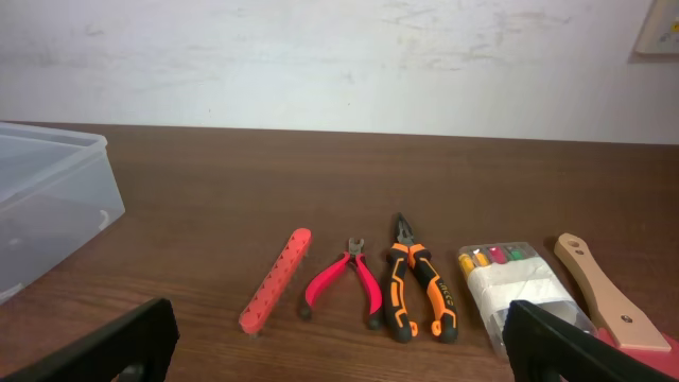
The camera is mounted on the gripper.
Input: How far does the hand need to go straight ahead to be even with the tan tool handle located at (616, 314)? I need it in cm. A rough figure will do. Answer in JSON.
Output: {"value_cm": 13}
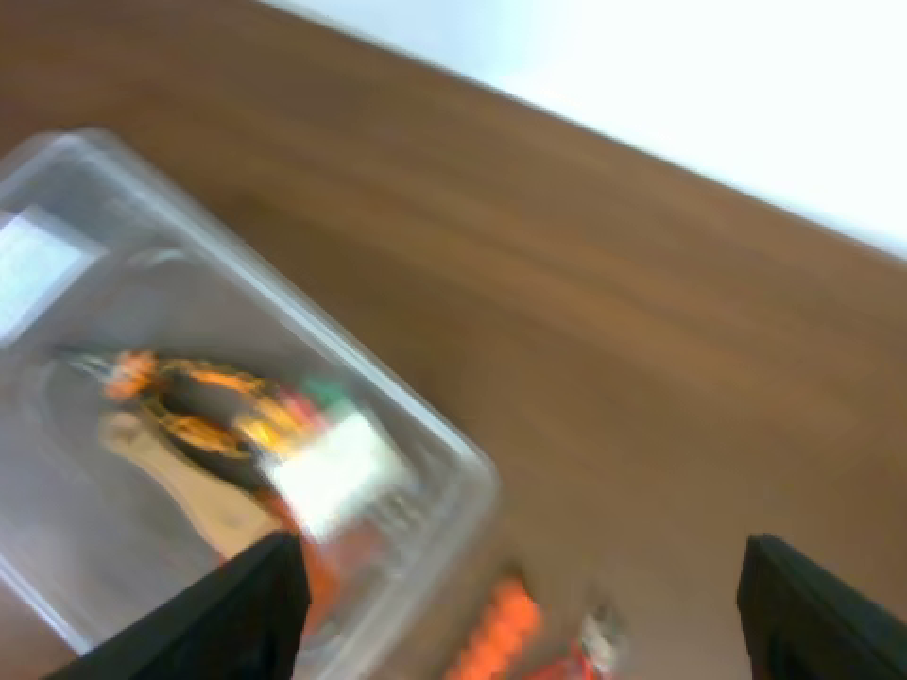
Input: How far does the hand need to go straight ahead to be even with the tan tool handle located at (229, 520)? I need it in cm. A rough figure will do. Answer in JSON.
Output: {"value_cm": 22}
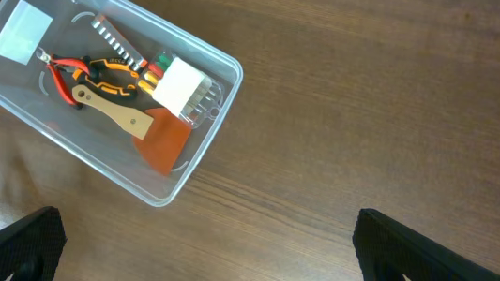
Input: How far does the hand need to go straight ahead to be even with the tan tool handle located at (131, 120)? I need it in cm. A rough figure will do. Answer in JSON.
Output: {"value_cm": 31}
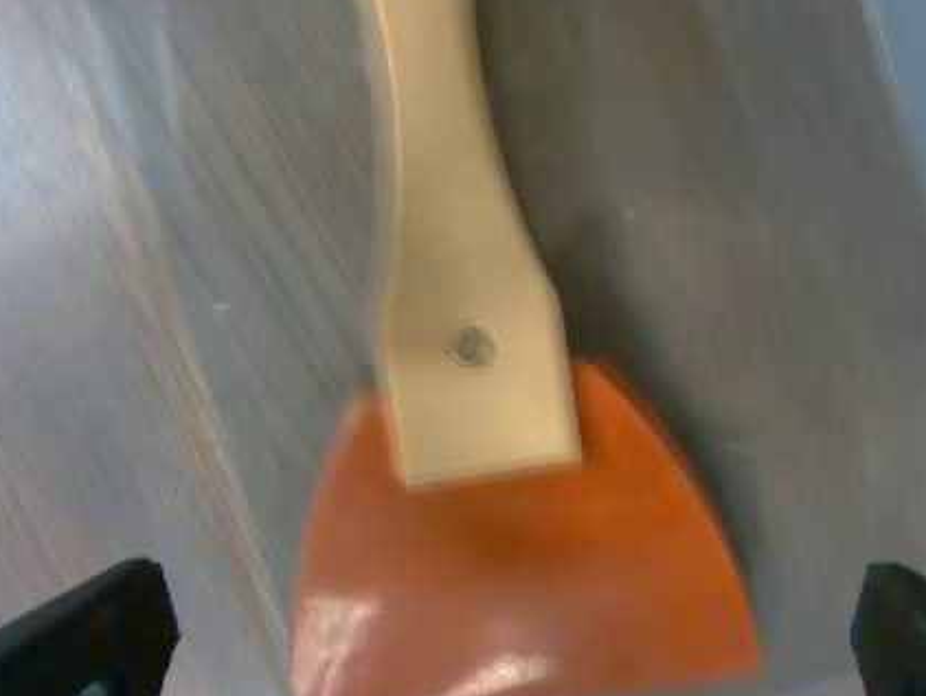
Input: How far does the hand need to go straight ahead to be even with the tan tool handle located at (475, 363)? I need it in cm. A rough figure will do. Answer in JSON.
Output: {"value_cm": 5}
